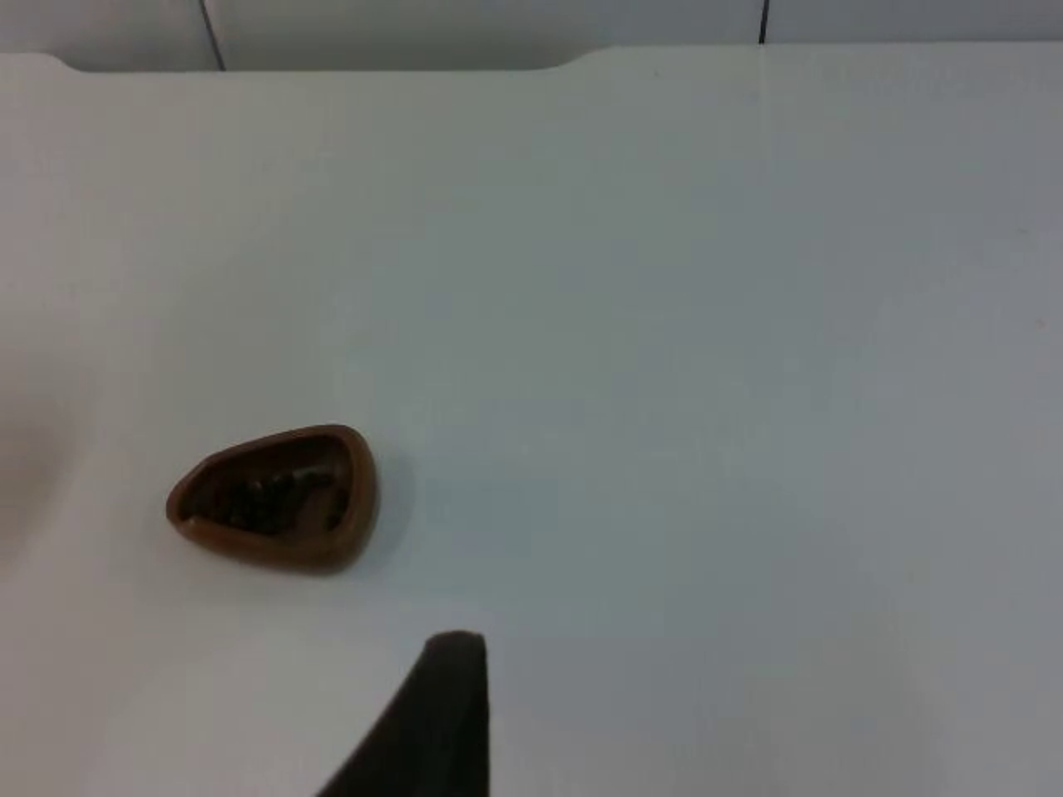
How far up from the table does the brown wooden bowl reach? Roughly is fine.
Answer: 1 inch
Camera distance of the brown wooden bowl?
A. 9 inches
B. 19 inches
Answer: B
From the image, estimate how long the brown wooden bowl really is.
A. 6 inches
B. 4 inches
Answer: B
